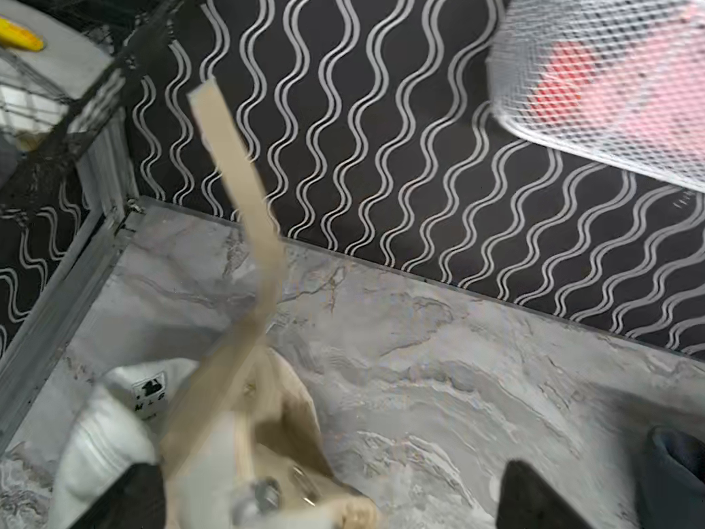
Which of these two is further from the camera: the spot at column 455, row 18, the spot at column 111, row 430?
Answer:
spot at column 455, row 18
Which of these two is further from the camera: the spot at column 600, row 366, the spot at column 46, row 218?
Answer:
spot at column 600, row 366
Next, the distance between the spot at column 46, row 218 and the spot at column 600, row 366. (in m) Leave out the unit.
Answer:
0.669
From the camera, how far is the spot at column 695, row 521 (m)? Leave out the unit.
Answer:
0.434
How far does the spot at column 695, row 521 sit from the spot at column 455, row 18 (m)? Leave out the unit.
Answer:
0.466
